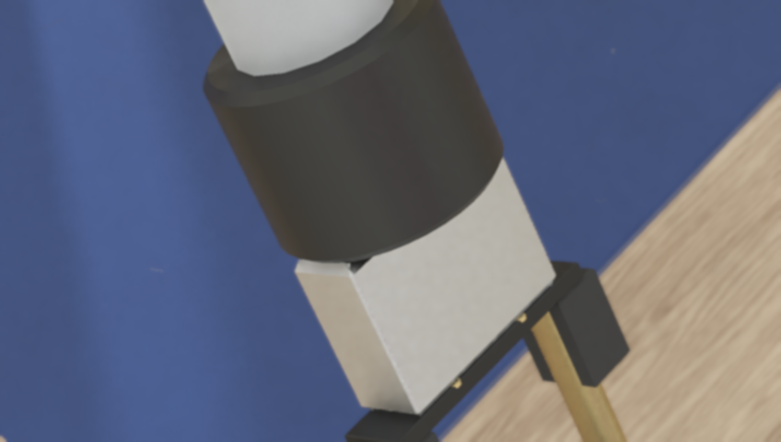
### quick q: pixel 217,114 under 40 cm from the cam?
nope

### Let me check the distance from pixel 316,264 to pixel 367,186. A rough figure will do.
4 cm

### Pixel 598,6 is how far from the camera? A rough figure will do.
110 cm

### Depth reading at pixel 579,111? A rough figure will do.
109 cm

